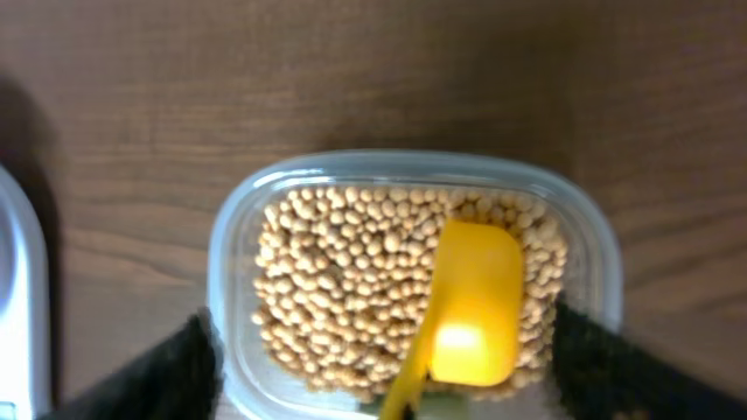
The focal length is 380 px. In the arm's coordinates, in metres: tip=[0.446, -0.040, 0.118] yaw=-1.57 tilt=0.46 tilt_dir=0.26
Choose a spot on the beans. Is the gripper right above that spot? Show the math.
Beans: at (339, 280)
Spot straight below the gripper: (391, 289)
Gap right in the image: about -0.023 m
Gap up in the image: about 0.004 m
Image right, in the arm's axes = (cos(yaw), sin(yaw)) = (cos(-1.57), sin(-1.57)) = (0.001, -1.000)
Image up, in the arm's axes = (-sin(yaw), cos(yaw)) = (1.000, 0.001)
Move = gap right * image right + gap up * image up = -0.023 * (0.001, -1.000) + 0.004 * (1.000, 0.001) = (0.004, 0.023) m
New position = tip + move = (0.446, -0.040) + (0.004, 0.023) = (0.450, -0.017) m
Length of the move = sqrt(0.004^2 + 0.023^2) = 0.023 m
Lined up (within 0.02 m)? 0.023 >= 0.02, so no
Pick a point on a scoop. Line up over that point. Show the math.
Scoop: at (474, 306)
Spot straight below the gripper: (391, 289)
Gap right in the image: about 0.033 m
Gap up in the image: about -0.002 m
Image right, in the arm's axes = (cos(yaw), sin(yaw)) = (cos(-1.57), sin(-1.57)) = (0.001, -1.000)
Image up, in the arm's axes = (-sin(yaw), cos(yaw)) = (1.000, 0.001)
Move = gap right * image right + gap up * image up = 0.033 * (0.001, -1.000) + (-0.002) * (1.000, 0.001) = (-0.002, -0.033) m
New position = tip + move = (0.446, -0.040) + (-0.002, -0.033) = (0.444, -0.073) m
Length of the move = sqrt((-0.002)^2 + (-0.033)^2) = 0.033 m
Lined up before the move (within 0.02 m)? 0.033 >= 0.02, so no
